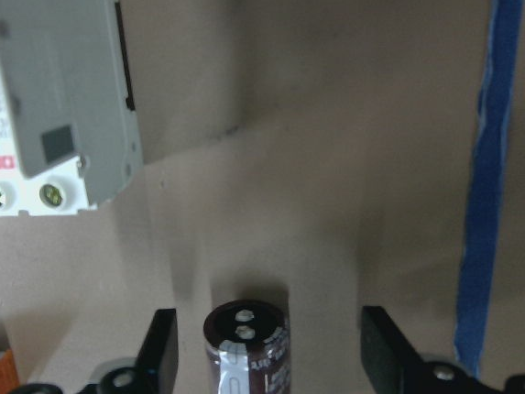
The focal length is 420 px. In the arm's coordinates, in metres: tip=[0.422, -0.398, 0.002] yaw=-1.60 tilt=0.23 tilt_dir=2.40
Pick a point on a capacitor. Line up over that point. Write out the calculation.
Capacitor: pixel (247, 351)
Spot straight below the gripper: (267, 327)
Offset right in the image: about -0.005 m
Offset up in the image: about 0.006 m (measured parallel to the ground, though from here the point appears below the landing spot)
Image right, in the arm's axes = (cos(yaw), sin(yaw)) = (cos(-1.60), sin(-1.60)) = (-0.029, -1.000)
Image up, in the arm's axes = (-sin(yaw), cos(yaw)) = (1.000, -0.029)
Move = offset right * image right + offset up * image up = -0.005 * (-0.029, -1.000) + 0.006 * (1.000, -0.029) = (0.006, 0.005) m
Goal = tip + move = (0.422, -0.398) + (0.006, 0.005) = (0.428, -0.393) m
Distance to move = sqrt(0.006^2 + 0.005^2) = 0.008 m
Lined up before the move (within 0.02 m)? 0.008 < 0.02, so yes
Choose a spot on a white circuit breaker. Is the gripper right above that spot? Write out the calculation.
White circuit breaker: pixel (40, 82)
Spot straight below the gripper: (267, 327)
Offset right in the image: about -0.049 m
Offset up in the image: about 0.094 m
Image right, in the arm's axes = (cos(yaw), sin(yaw)) = (cos(-1.60), sin(-1.60)) = (-0.029, -1.000)
Image up, in the arm's axes = (-sin(yaw), cos(yaw)) = (1.000, -0.029)
Move = offset right * image right + offset up * image up = -0.049 * (-0.029, -1.000) + 0.094 * (1.000, -0.029) = (0.095, 0.046) m
Goal = tip + move = (0.422, -0.398) + (0.095, 0.046) = (0.517, -0.352) m
Distance to move = sqrt(0.095^2 + 0.046^2) = 0.106 m
Lined up (within 0.02 m)? 0.106 >= 0.02, so no
